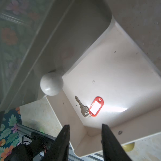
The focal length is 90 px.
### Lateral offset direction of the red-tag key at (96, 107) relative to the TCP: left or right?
right

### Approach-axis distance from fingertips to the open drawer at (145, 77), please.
0.072 m

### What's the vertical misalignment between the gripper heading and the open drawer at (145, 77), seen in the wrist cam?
0.022 m up

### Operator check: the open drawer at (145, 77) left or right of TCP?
right

